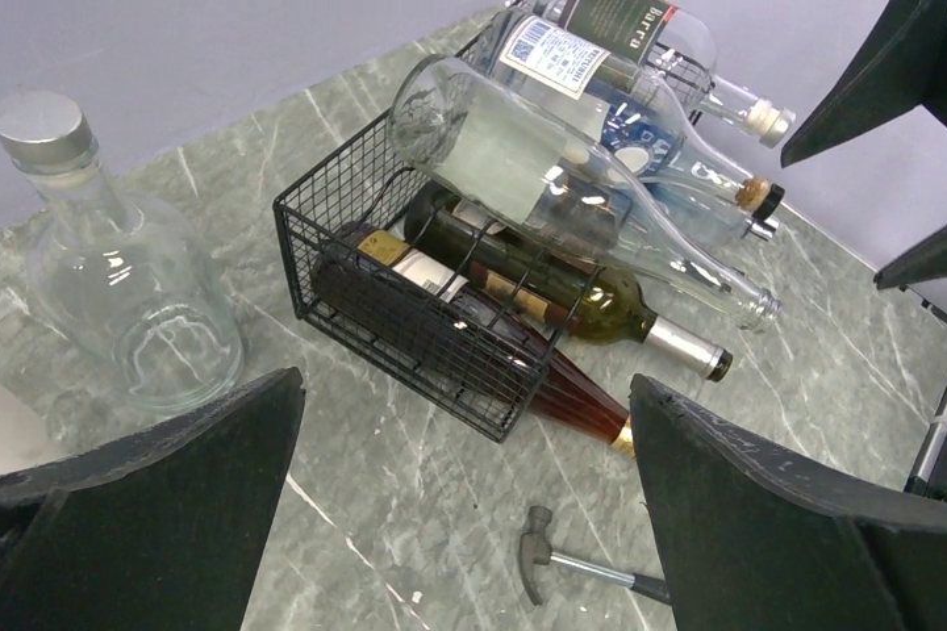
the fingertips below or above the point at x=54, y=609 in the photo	above
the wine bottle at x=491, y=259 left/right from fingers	0.6 cm to the right
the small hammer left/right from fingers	4.1 cm to the right
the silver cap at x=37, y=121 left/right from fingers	18.5 cm to the left
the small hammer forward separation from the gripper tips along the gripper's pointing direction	4.3 cm
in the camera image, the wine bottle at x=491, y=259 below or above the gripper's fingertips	above
